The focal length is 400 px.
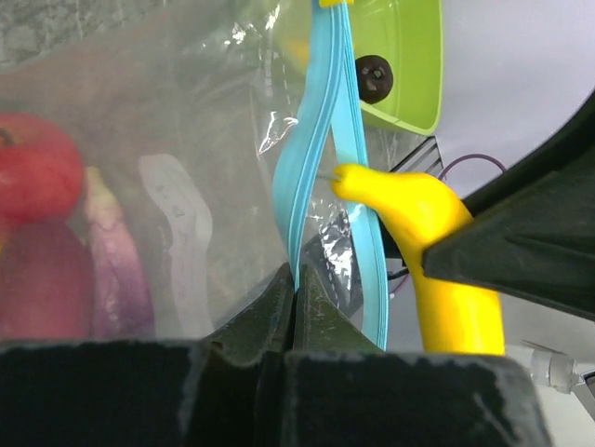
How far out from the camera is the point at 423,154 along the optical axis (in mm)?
723

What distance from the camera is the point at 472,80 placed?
65.2cm

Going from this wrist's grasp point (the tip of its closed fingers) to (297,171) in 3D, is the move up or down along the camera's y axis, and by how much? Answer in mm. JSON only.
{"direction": "up", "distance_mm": 35}

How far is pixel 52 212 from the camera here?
300mm

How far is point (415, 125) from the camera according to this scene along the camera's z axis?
23.39 inches

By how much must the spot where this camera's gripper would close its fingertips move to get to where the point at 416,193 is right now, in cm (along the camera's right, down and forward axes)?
(4.7, -3.1, 1.2)

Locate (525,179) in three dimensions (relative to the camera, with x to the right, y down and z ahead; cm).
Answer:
(10.2, -2.0, 17.4)

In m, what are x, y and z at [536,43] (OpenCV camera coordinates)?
(0.349, -0.262, 0.564)

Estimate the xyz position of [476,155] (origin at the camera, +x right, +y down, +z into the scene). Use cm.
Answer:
(32.7, -12.5, 71.4)

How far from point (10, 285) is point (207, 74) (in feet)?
0.814

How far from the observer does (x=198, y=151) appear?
392 millimetres

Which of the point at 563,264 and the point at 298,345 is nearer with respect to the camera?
the point at 298,345

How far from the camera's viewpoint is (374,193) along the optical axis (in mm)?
157

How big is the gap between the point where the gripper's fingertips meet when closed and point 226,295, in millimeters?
278

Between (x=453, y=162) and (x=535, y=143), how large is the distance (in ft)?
0.491

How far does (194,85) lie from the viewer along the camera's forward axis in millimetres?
390

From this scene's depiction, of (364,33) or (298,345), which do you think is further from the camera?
(364,33)

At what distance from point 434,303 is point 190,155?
11.20 inches

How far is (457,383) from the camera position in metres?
0.031

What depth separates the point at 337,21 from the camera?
0.134 metres

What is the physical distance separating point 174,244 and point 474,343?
0.924 feet

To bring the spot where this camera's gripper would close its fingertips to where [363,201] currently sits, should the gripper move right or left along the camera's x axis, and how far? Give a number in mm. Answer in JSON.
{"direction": "right", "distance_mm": 25}

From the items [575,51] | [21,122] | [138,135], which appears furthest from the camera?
[575,51]

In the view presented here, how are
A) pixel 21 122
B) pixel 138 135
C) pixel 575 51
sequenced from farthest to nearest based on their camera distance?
pixel 575 51 → pixel 138 135 → pixel 21 122

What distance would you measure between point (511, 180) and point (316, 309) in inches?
5.04

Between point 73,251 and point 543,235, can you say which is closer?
point 543,235

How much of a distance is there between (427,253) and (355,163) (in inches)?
1.90
